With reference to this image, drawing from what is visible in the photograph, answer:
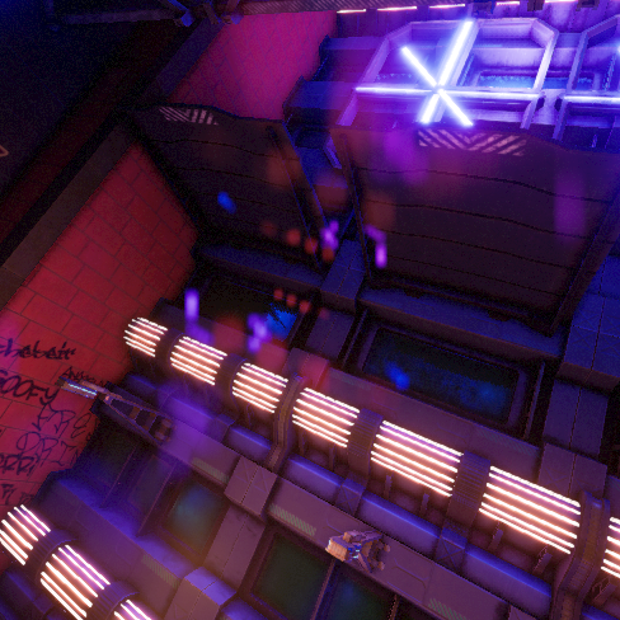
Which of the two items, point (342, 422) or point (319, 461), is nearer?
point (342, 422)

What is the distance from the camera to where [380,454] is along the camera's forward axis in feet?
24.5

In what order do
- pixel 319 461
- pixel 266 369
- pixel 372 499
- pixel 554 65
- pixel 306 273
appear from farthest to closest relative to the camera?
pixel 554 65 > pixel 306 273 > pixel 266 369 > pixel 319 461 > pixel 372 499

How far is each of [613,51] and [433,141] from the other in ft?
31.0

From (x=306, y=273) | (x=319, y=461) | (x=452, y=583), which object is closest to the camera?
(x=452, y=583)

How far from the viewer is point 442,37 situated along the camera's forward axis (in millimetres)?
12309

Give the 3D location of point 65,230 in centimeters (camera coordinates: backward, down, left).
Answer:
(-800, -163, 497)

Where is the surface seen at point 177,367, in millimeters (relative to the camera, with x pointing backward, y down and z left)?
(-9645, 1324, 3144)

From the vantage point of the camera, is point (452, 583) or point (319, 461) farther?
point (319, 461)

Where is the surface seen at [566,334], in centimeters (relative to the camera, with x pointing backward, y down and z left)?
(-791, 43, -484)

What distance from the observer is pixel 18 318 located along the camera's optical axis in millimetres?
7759

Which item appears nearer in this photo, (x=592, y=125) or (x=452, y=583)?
(x=452, y=583)

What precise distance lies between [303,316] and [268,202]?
2.80 m

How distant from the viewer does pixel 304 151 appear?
39.3ft

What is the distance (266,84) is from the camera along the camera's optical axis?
1202cm

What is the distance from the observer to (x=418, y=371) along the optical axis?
9.08 metres

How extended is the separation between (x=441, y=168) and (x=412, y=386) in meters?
4.86

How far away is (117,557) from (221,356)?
4.36 m

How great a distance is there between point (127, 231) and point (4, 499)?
6.22 metres

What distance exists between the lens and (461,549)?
23.5 feet

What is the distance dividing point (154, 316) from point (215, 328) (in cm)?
195

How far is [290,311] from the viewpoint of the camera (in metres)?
10.6

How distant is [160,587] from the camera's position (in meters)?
7.99
